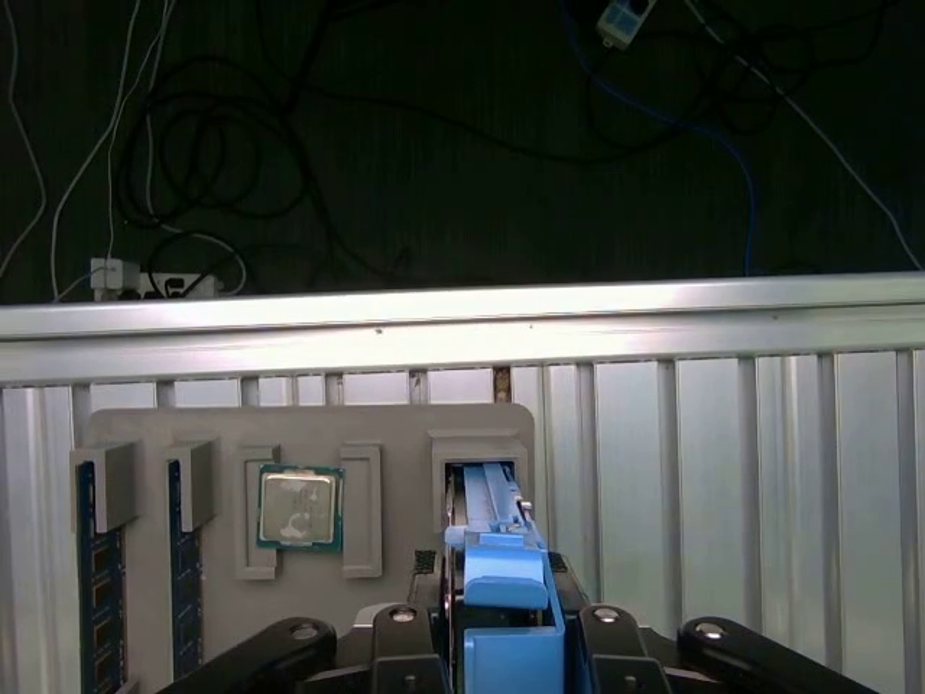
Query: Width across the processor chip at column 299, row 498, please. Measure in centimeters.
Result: 3.5 centimeters
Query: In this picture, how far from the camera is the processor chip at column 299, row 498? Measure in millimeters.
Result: 252 millimeters
